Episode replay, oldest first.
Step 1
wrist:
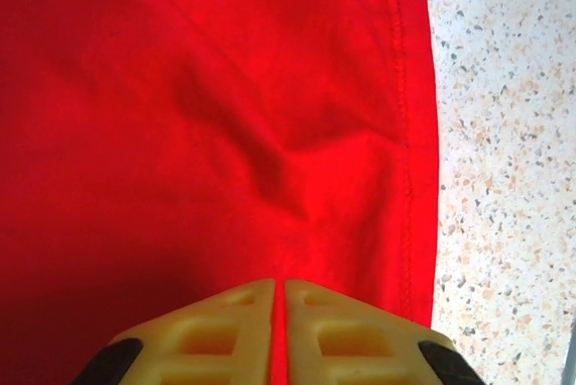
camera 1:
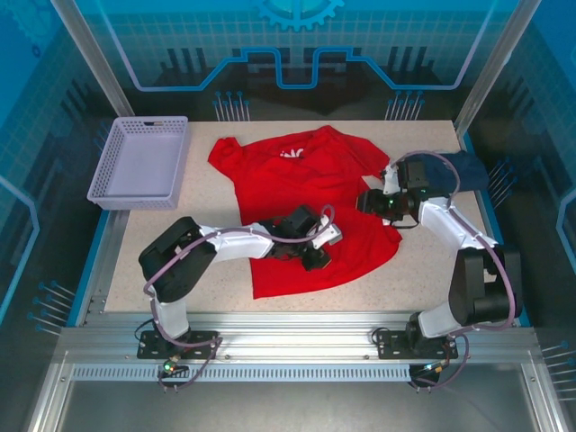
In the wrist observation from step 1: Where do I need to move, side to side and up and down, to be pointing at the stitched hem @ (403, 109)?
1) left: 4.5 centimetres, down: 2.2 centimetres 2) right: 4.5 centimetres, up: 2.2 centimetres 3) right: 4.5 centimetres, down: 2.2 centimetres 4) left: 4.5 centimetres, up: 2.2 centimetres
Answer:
2)
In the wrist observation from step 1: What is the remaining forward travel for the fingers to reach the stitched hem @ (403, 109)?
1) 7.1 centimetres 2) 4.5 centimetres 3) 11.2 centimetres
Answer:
1)
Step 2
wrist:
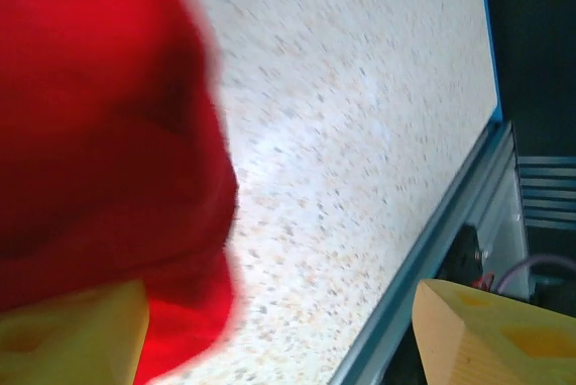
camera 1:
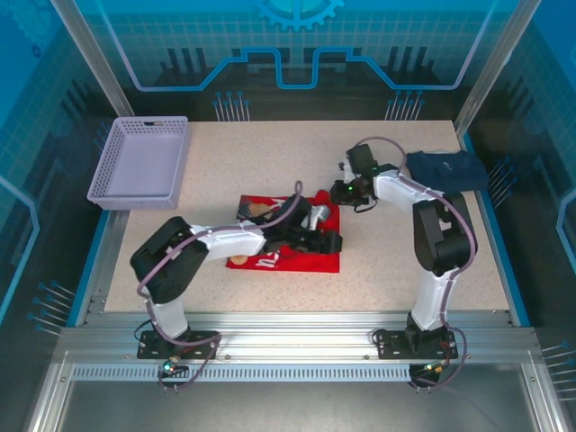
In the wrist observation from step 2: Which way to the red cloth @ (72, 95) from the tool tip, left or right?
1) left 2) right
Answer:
1)
